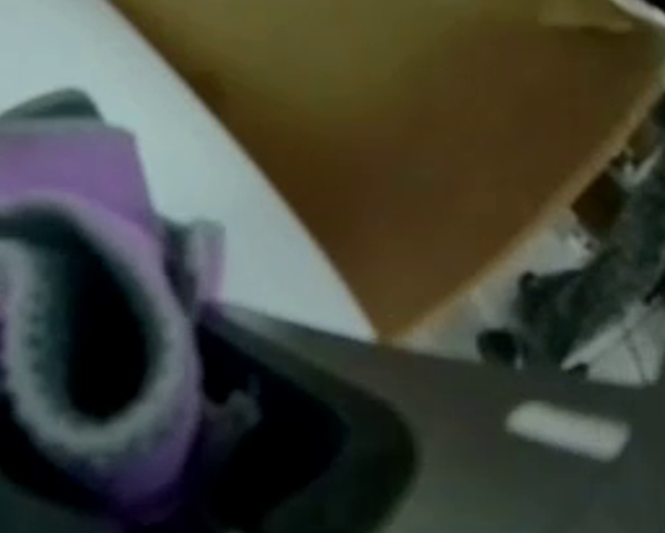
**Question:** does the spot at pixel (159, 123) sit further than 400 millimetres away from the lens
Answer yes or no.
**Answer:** no

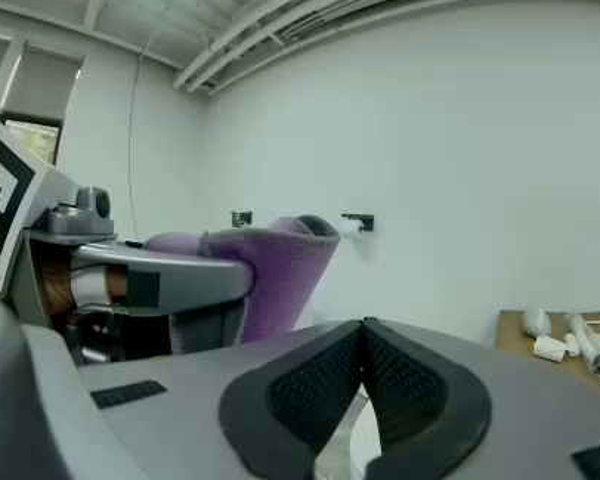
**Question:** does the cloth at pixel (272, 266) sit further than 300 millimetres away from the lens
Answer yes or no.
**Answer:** no

